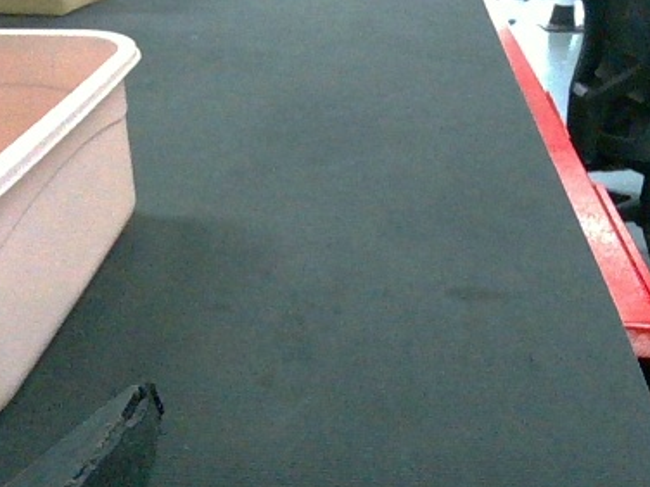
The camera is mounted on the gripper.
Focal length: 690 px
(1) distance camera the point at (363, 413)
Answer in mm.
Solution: approx. 397 mm
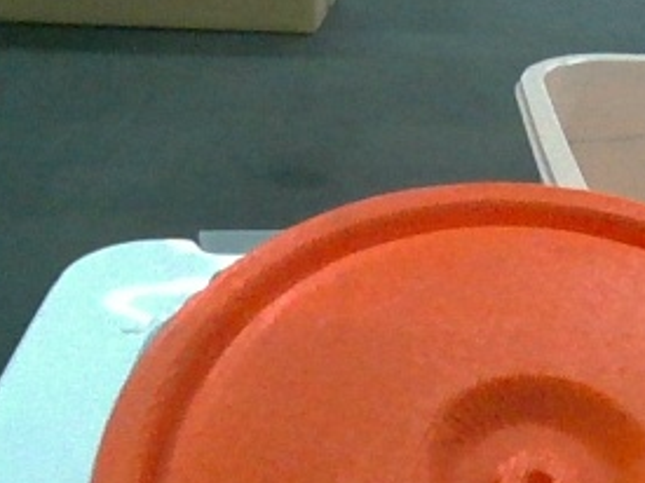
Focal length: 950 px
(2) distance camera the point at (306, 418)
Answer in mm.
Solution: approx. 65 mm
